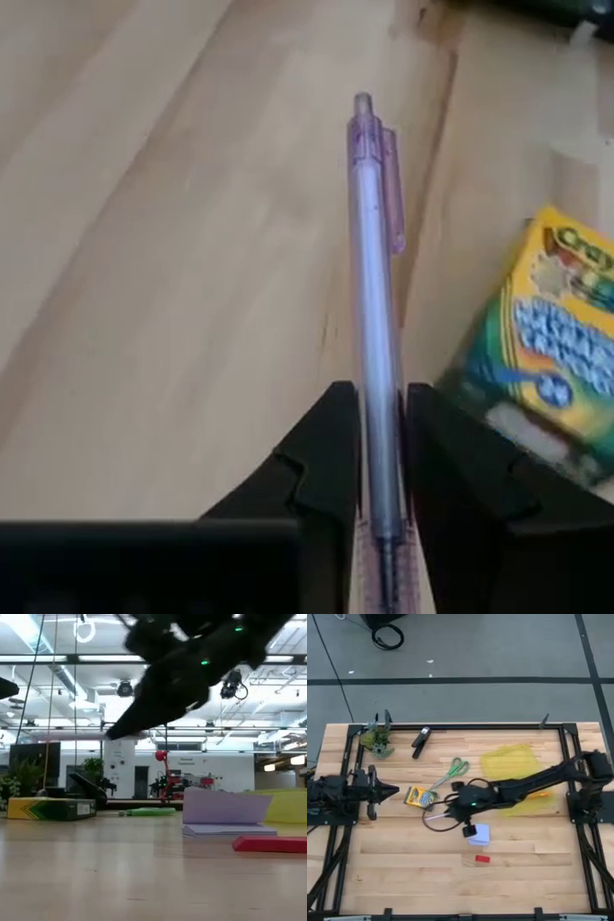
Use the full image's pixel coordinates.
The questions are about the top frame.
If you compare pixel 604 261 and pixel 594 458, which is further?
pixel 604 261

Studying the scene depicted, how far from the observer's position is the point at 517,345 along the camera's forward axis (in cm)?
21.0

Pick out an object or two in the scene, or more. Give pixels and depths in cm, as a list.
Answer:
- crayon box (568, 348): 21.3 cm
- translucent pink-purple pen (371, 324): 11.9 cm
- counter (50, 256): 22.7 cm

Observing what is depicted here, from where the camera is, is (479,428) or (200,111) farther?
(200,111)

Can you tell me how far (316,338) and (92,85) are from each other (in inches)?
6.72

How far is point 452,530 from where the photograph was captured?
0.246 feet

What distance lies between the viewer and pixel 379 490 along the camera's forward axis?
9.6 centimetres

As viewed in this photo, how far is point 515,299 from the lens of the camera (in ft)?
0.73

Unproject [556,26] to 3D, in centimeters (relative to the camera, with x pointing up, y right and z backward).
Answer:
(19.1, 17.0, -36.8)

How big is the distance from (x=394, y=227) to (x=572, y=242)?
13.9cm

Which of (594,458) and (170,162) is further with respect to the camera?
(170,162)

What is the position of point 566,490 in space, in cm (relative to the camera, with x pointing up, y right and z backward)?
(-2.2, 3.1, -6.3)

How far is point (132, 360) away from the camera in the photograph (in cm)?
21.1

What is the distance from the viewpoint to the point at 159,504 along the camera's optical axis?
0.19m

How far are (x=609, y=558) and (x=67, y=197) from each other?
24.8cm

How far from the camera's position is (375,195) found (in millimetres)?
141

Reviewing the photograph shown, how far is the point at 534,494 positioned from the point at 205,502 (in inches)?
5.85

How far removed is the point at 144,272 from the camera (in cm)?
23.0
